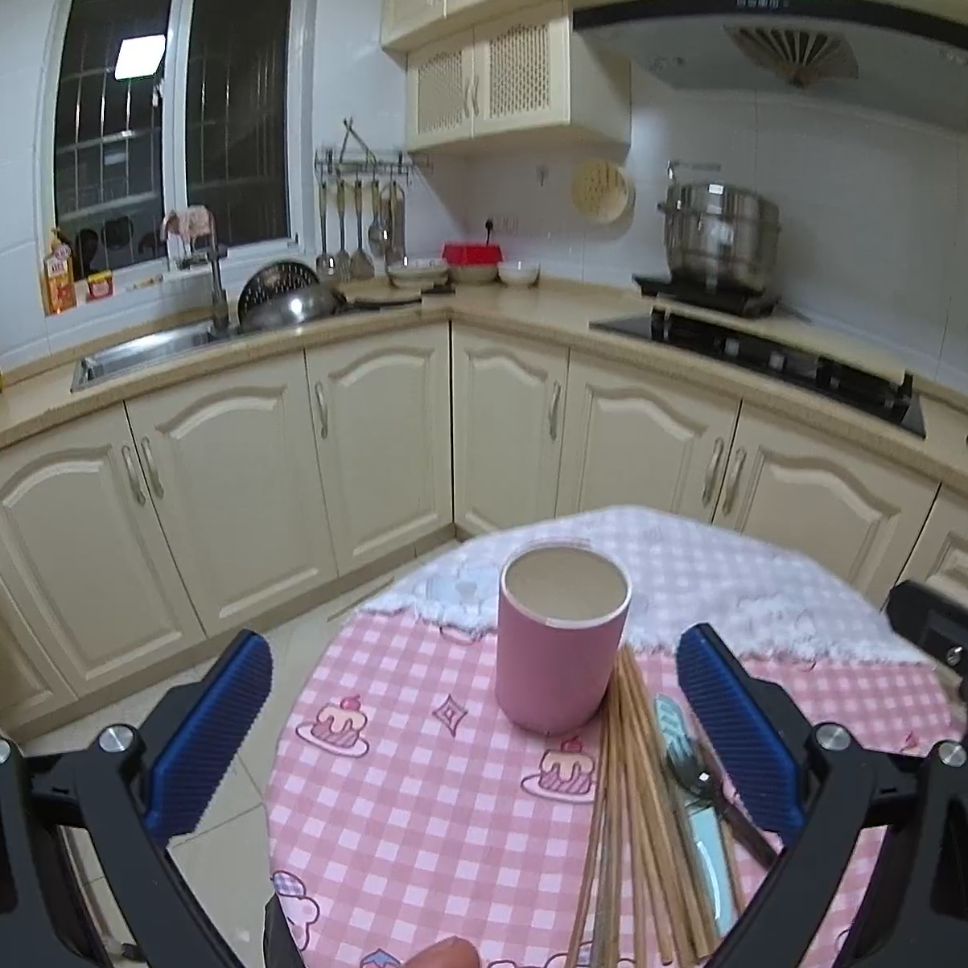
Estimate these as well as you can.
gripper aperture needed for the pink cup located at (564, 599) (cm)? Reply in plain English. The width of the pink cup located at (564, 599) is 7.5 cm.
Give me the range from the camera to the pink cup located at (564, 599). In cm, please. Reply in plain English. From the viewpoint of this photo, the pink cup located at (564, 599) is 33.1 cm away.
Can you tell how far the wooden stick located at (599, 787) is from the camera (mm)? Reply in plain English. From the viewpoint of this photo, the wooden stick located at (599, 787) is 271 mm away.
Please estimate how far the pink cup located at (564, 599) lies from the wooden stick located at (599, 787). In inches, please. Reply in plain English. The real-world distance between the pink cup located at (564, 599) and the wooden stick located at (599, 787) is approximately 5.2 in.
